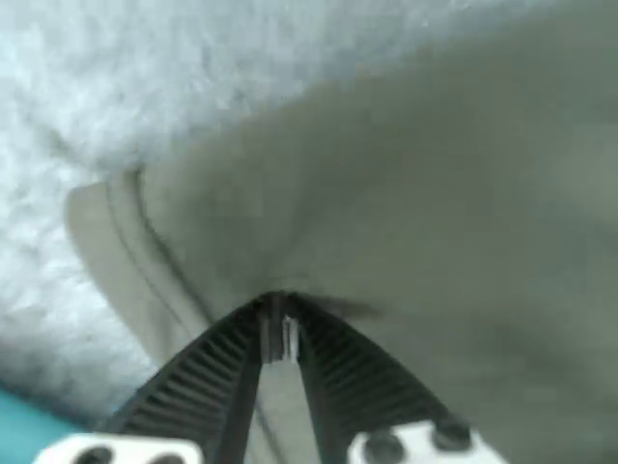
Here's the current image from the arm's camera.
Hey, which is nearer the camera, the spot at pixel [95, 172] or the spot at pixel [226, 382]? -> The closer one is the spot at pixel [226, 382].
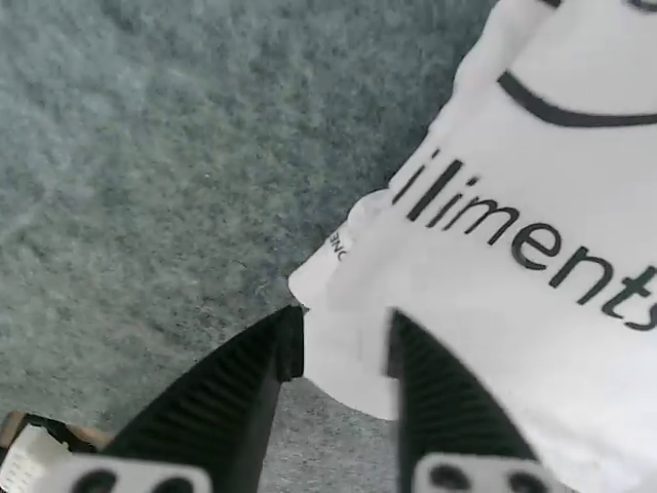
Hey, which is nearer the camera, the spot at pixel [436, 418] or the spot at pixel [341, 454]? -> The closer one is the spot at pixel [436, 418].
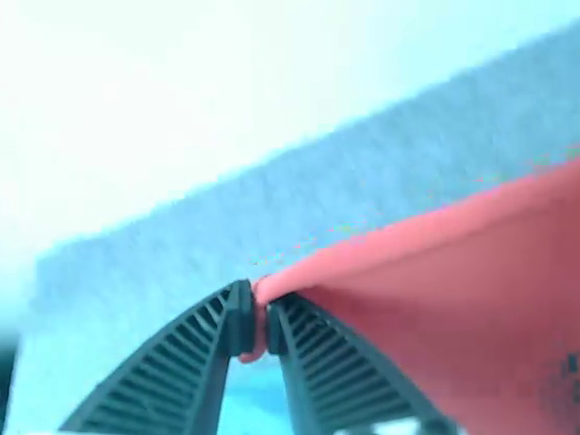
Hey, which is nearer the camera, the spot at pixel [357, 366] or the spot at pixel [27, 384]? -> The closer one is the spot at pixel [357, 366].
